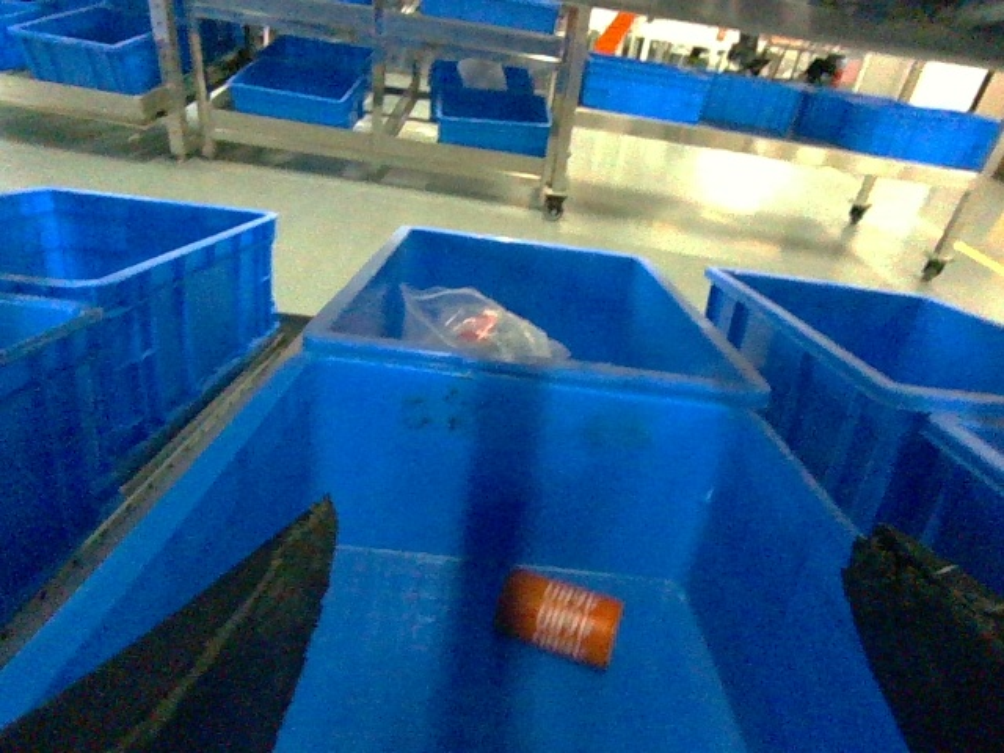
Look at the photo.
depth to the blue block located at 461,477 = 46 cm
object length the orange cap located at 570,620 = 8 cm
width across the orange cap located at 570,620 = 4 cm
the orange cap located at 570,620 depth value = 40 cm
